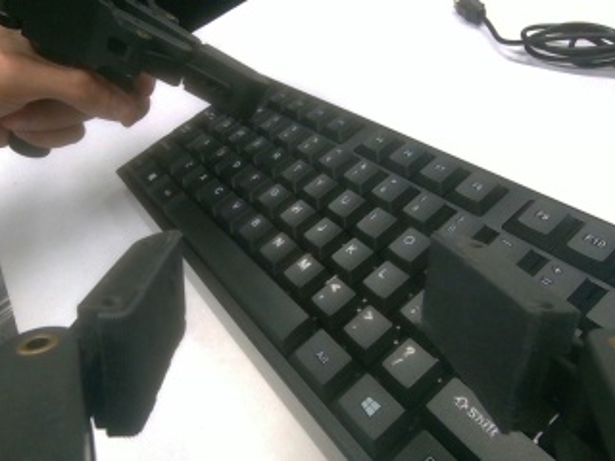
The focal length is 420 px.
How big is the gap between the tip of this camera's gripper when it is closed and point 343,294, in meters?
0.059

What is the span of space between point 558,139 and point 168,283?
0.220 metres

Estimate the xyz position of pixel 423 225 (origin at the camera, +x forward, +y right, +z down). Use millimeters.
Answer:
(180, 48, -2)

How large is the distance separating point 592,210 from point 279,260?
0.454 feet

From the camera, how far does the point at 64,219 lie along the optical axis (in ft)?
0.903

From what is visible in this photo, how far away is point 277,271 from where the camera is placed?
7.31 inches

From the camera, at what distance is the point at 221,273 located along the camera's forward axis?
19.2 centimetres

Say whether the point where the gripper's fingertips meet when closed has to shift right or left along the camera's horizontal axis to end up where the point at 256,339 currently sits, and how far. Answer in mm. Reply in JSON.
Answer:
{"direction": "left", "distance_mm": 18}

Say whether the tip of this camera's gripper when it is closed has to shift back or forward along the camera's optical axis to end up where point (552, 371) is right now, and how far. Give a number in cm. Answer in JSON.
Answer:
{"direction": "back", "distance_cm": 4.2}

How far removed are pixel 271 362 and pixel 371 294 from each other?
0.153 ft

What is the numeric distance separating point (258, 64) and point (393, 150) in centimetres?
19.8

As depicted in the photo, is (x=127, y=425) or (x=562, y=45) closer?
(x=127, y=425)

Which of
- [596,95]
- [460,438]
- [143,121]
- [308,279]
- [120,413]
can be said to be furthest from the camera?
[143,121]

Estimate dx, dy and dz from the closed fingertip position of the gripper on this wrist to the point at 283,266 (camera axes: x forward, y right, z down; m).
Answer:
(0.073, -0.009, 0.009)

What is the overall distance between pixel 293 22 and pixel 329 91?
14.5 centimetres

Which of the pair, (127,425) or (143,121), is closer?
(127,425)

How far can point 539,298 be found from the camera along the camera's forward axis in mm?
72

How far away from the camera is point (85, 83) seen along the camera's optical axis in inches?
7.71

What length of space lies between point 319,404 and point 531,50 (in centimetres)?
25.4

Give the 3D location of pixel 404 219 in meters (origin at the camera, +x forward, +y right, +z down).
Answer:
(0.188, 0.042, -0.005)

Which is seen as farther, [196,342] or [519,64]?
[519,64]

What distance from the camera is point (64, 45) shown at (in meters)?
0.178

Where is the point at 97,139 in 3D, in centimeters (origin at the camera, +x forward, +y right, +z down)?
(34.0, -18.0, -7.8)

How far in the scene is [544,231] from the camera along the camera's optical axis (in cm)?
16.4

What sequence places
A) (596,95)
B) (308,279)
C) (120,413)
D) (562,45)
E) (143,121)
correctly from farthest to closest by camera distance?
(143,121), (562,45), (596,95), (308,279), (120,413)

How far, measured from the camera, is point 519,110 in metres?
0.248

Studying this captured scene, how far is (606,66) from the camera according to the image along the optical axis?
0.828ft
